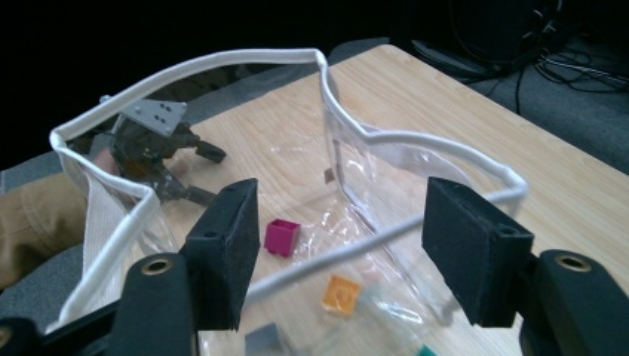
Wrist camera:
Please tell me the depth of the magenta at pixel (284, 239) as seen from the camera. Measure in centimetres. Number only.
35.7
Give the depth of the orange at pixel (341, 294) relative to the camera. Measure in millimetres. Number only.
316
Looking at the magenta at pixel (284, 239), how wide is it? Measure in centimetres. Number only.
3.5
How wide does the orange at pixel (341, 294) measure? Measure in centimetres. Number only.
3.1
